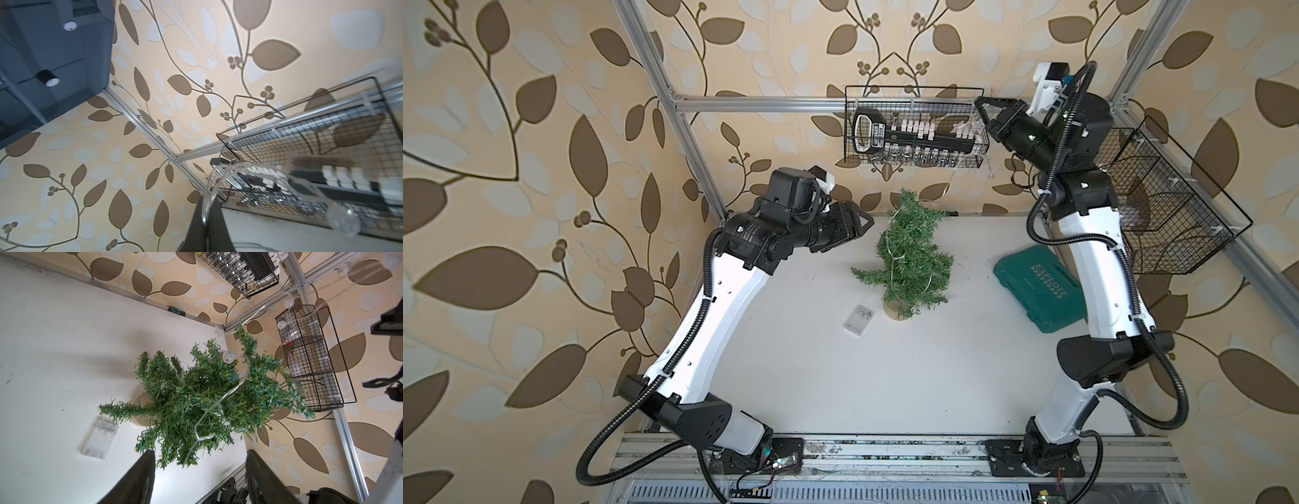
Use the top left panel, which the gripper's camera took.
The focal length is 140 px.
camera distance: point [369, 53] less than point [202, 67]?
yes

At what distance from the camera does point [143, 194] appear?
approximately 735 mm

Point [275, 96] is how far from the camera?
approximately 342 mm

What's the camera's distance to point [305, 131]?
approximately 336 mm

Is point [251, 101] less than 700 mm from the camera?
yes

From point [202, 67], how far is point [305, 131]?
approximately 297 mm

Next, the distance between point [369, 53] and point [251, 101].
approximately 214 mm

How far is point [211, 53] from where the picture was taken?
approximately 353 mm

